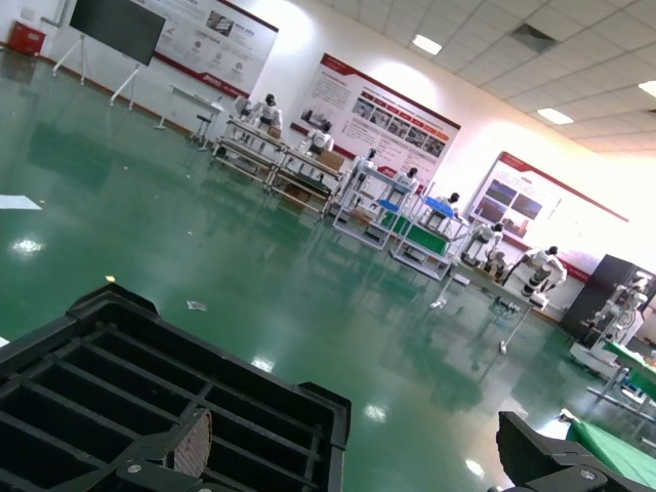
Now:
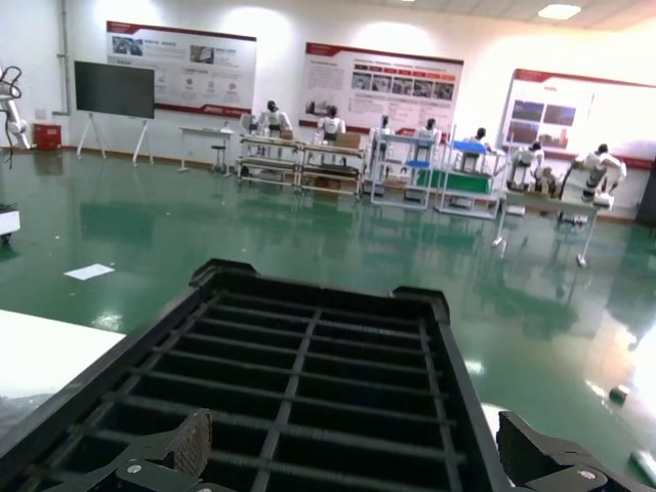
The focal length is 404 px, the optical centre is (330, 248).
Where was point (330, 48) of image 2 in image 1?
[345, 67]
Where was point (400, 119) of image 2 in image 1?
[386, 157]
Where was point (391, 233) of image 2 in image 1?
[340, 262]
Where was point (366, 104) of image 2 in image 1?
[360, 131]
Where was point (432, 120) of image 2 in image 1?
[414, 169]
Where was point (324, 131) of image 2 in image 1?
[312, 142]
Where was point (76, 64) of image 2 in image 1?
out of view
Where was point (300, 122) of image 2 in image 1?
[292, 125]
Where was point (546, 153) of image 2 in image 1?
[505, 236]
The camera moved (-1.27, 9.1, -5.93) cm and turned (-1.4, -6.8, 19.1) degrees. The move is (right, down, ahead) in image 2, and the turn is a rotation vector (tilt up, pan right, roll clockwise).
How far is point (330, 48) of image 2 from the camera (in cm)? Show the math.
In image 1: (345, 67)
Lens distortion: small
Without the rotation = (345, 67) rotated by (1.4, 6.8, -19.1) degrees = (330, 52)
Parallax in y = 52 - 48 = 4 px, too small to triangulate
Depth: about 651.0 cm
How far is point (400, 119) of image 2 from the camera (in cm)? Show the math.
In image 1: (386, 157)
Lens distortion: small
Without the rotation = (386, 157) rotated by (1.4, 6.8, -19.1) degrees = (400, 123)
Parallax in y = 123 - 119 = 4 px, too small to triangulate
Depth: about 662.1 cm
